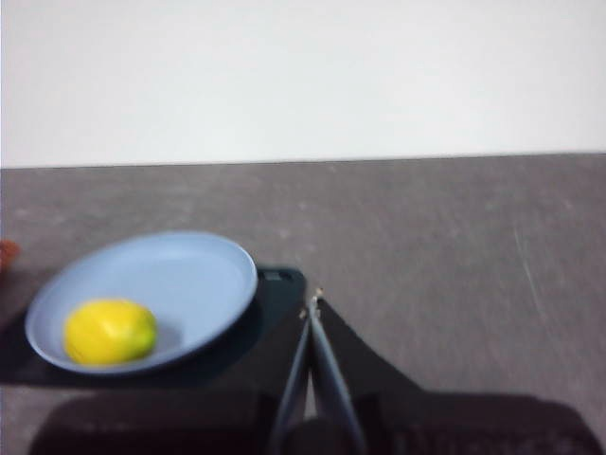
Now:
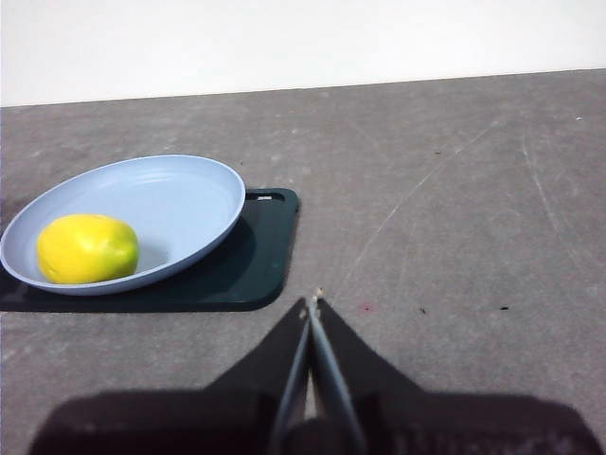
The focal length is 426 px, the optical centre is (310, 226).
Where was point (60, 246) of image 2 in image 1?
[87, 331]
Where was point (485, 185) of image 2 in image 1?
[478, 272]
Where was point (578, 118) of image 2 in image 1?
[568, 204]
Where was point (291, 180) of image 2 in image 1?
[298, 258]
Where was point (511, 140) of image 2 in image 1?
[504, 225]
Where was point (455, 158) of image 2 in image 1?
[452, 242]
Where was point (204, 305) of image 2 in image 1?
hidden
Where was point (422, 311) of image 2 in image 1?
hidden
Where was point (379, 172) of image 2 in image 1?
[380, 254]
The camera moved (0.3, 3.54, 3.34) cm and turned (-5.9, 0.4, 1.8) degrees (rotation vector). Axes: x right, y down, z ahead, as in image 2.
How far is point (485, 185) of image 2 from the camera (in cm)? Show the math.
Match in image 1: (478, 272)
Lens distortion: small
With the camera's turn undone = (478, 272) rotated by (5.9, -0.4, -1.8) degrees = (474, 223)
Parallax in y = 223 − 185 = 38 px
Pixels from centre = 223 − 226 = -3 px
Depth = (focal length × move down − pixels from centre × move ahead) / parallax = (426 × 3.54 − (-3) × 3.34) / 38 = (1508.04 − (-10.02)) / 38 = 1518.06 / 38 = 39.9 cm
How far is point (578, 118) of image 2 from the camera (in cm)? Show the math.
Match in image 1: (568, 204)
Lens distortion: small
With the camera's turn undone = (568, 204) rotated by (5.9, -0.4, -1.8) degrees = (565, 152)
Parallax in y = 152 − 118 = 34 px
Pixels from centre = 152 − 226 = -74 px
Depth = (focal length × move down − pixels from centre × move ahead) / parallax = (426 × 3.54 − (-74) × 3.34) / 34 = (1508.04 − (-247.16)) / 34 = 1755.2 / 34 = 51.6 cm
